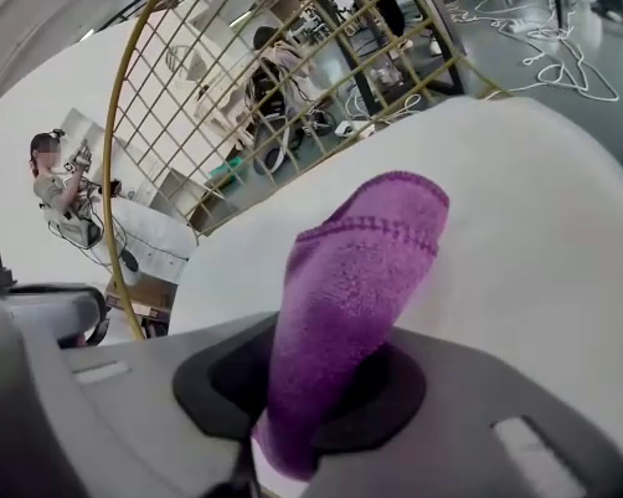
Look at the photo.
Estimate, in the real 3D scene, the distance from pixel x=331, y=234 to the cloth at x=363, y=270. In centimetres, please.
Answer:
The distance is about 1.7 centimetres.
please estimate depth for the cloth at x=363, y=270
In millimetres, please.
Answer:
It's roughly 67 millimetres from the lens.
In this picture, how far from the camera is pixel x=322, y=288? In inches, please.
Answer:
Roughly 2.8 inches.
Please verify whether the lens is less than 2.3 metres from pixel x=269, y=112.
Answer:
Yep.
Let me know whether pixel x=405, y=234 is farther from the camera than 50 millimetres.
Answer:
Yep.
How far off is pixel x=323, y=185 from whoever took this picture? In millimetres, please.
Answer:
167 millimetres.
